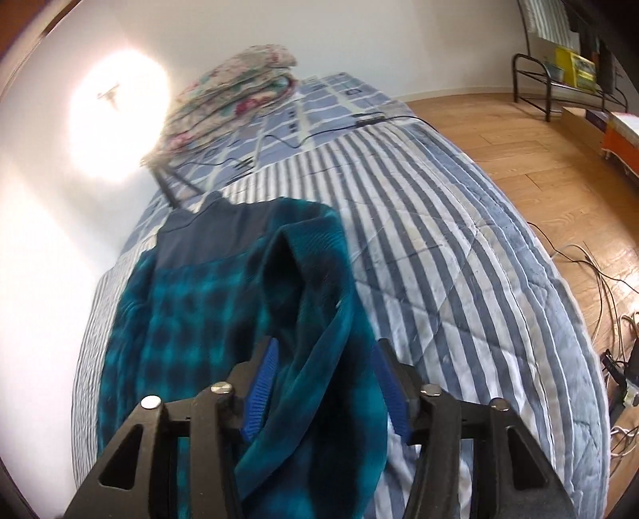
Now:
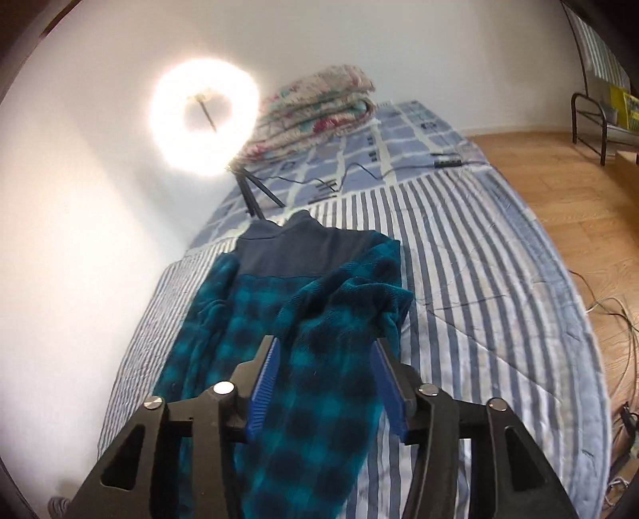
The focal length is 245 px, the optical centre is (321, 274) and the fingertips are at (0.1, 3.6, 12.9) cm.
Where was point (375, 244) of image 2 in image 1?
[281, 210]
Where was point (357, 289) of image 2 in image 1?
[265, 263]
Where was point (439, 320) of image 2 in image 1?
[360, 285]
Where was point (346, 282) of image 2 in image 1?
[256, 258]
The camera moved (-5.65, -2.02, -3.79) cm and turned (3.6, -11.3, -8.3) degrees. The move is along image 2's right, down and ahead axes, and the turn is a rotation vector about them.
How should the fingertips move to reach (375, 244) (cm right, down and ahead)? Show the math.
Same point in image 1: (281, 210)
Lens distortion: small
With the camera's turn undone = (281, 210) rotated by (-3.6, 11.3, 8.3) degrees = (338, 225)
Parallax in x = 338 - 375 = -37 px
Pixels from centre = 338 - 321 = 17 px
Depth = (focal length * move right - pixels from centre * move ahead) / parallax = (245 * (-5.65) - 17 * (-3.79)) / (-37) = (-1384.25 - (-64.43)) / (-37) = -1319.82 / (-37) = 35.7 cm
Right of the camera: about 8.0 cm
Down from the camera: about -4.5 cm
Offset = (right, down, depth) - fingertips = (8.0, -4.5, 35.7) - (0.1, 3.6, 12.9) = (7.9, -8.1, 22.8) cm
Would the fingertips close on that exact spot? no
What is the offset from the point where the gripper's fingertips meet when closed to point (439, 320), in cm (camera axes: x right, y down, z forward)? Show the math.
Same point in image 1: (360, 285)
Lens distortion: too large to triangulate
Depth by eye: about 25.2 cm
Right of the camera: about 13.3 cm
Down from the camera: about 5.3 cm
Offset = (right, down, depth) - fingertips = (13.3, 5.3, 25.2) - (0.1, 3.6, 12.9) = (13.2, 1.7, 12.3) cm
Would the fingertips close on that exact spot? no
